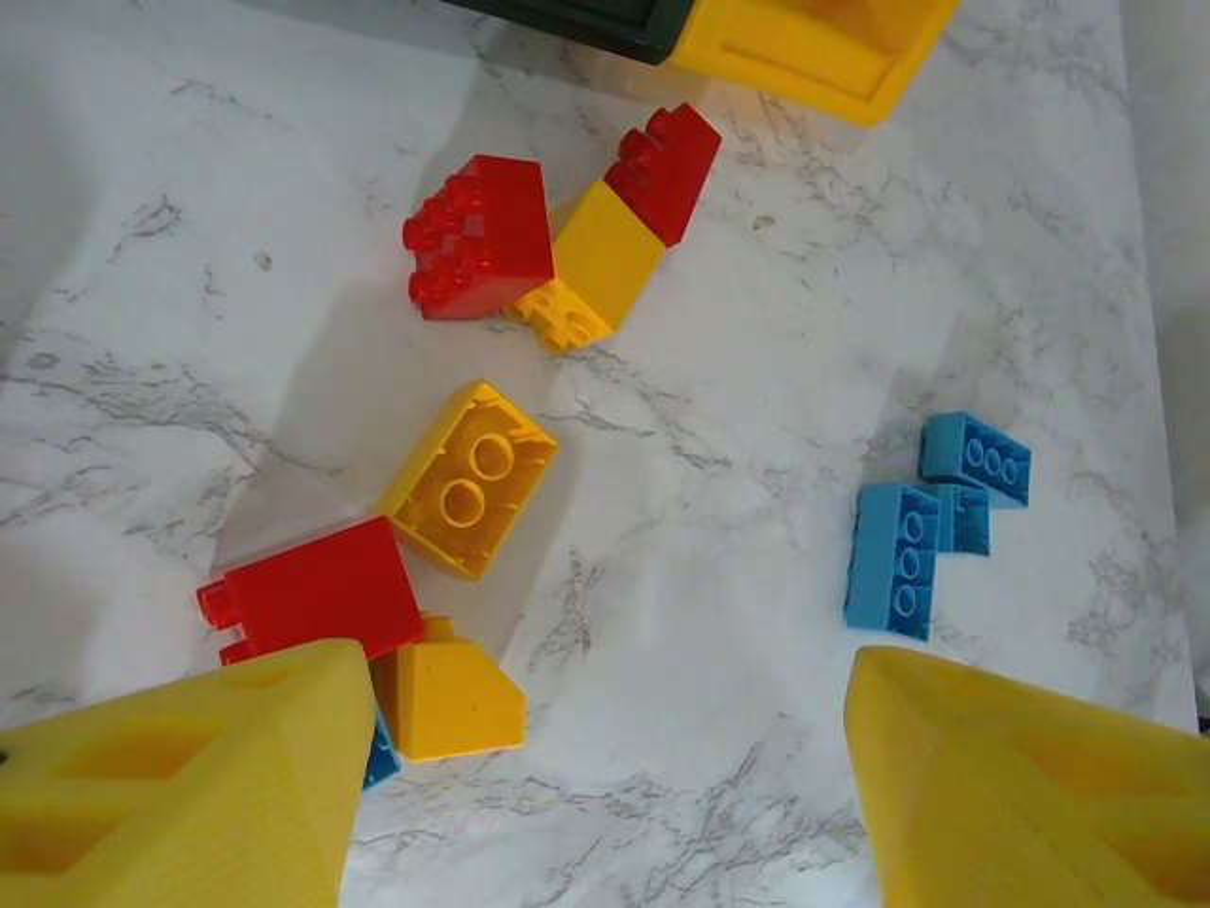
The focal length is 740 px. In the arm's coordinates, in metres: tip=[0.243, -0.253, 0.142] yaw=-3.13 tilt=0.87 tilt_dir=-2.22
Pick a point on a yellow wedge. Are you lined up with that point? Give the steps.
Yellow wedge: at (445, 702)
Going straight down, the gripper lands at: (363, 617)
Error right in the image: about 0.022 m
Error up in the image: about -0.021 m
Image right, in the arm's axes = (cos(yaw), sin(yaw)) = (cos(-3.13), sin(-3.13)) = (-1.000, -0.012)
Image up, in the arm's axes = (-sin(yaw), cos(yaw)) = (0.012, -1.000)
Move = error right * image right + error up * image up = 0.022 * (-1.000, -0.012) + (-0.021) * (0.012, -1.000) = (-0.022, 0.021) m
Goal = tip + move = (0.243, -0.253) + (-0.022, 0.021) = (0.221, -0.232) m
Length of the move = sqrt((-0.022)^2 + 0.021^2) = 0.030 m
Lined up (within 0.02 m)? 0.030 >= 0.02, so no
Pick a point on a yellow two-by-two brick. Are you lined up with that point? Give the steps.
Yellow two-by-two brick: at (475, 475)
Going straight down, the gripper lands at: (363, 617)
Error right in the image: about 0.032 m
Error up in the image: about 0.038 m
Image right, in the arm's axes = (cos(yaw), sin(yaw)) = (cos(-3.13), sin(-3.13)) = (-1.000, -0.012)
Image up, in the arm's axes = (-sin(yaw), cos(yaw)) = (0.012, -1.000)
Move = error right * image right + error up * image up = 0.032 * (-1.000, -0.012) + 0.038 * (0.012, -1.000) = (-0.032, -0.038) m
Goal = tip + move = (0.243, -0.253) + (-0.032, -0.038) = (0.211, -0.291) m
Length of the move = sqrt((-0.032)^2 + (-0.038)^2) = 0.050 m
Lined up (within 0.02 m)? 0.050 >= 0.02, so no
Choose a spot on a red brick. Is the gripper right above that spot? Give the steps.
Red brick: at (312, 589)
Going straight down, the gripper lands at: (363, 617)
Error right in the image: about -0.012 m
Error up in the image: about 0.007 m
Image right, in the arm's axes = (cos(yaw), sin(yaw)) = (cos(-3.13), sin(-3.13)) = (-1.000, -0.012)
Image up, in the arm's axes = (-sin(yaw), cos(yaw)) = (0.012, -1.000)
Move = error right * image right + error up * image up = -0.012 * (-1.000, -0.012) + 0.007 * (0.012, -1.000) = (0.012, -0.007) m
Goal = tip + move = (0.243, -0.253) + (0.012, -0.007) = (0.255, -0.260) m
Length of the move = sqrt(0.012^2 + (-0.007)^2) = 0.014 m
Lined up (within 0.02 m)? 0.014 < 0.02, so yes
